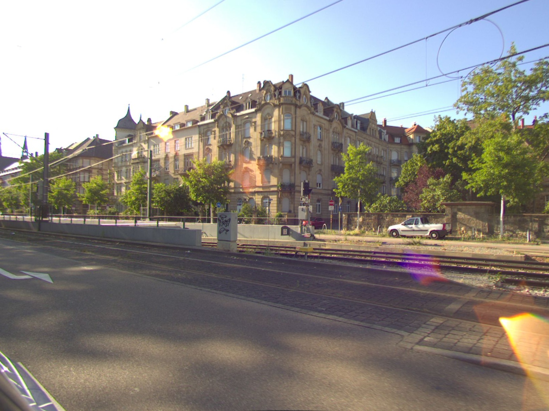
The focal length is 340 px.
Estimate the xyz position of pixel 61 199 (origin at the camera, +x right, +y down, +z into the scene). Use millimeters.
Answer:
(-42868, -1106, 70986)

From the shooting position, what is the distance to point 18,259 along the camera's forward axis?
10923mm

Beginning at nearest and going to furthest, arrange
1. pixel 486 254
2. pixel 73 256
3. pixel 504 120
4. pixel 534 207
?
pixel 73 256 → pixel 486 254 → pixel 504 120 → pixel 534 207

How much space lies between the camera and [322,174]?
51664 millimetres

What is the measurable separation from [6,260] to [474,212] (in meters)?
27.6

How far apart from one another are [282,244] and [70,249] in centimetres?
1036

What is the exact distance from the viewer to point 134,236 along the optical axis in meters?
16.5

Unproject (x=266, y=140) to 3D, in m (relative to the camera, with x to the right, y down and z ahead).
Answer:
(-1.02, -8.82, 47.54)

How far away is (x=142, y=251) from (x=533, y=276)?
12552 millimetres

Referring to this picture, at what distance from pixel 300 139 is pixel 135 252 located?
37009mm

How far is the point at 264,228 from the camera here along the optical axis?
2180 centimetres

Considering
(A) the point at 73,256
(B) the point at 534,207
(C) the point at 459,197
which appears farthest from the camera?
(B) the point at 534,207

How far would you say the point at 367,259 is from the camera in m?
13.1

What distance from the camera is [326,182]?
5261 cm

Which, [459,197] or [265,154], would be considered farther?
[265,154]

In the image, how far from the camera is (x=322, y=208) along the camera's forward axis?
170 ft

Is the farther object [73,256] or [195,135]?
[195,135]

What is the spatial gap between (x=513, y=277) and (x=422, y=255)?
4.80 meters

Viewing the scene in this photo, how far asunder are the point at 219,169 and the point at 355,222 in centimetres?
1784

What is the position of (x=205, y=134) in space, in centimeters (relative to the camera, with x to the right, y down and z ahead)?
(-1134, -1140, 5699)

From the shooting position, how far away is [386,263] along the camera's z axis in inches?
461

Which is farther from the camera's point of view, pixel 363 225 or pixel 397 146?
pixel 397 146

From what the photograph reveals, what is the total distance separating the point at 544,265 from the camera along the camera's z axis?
11.2 meters
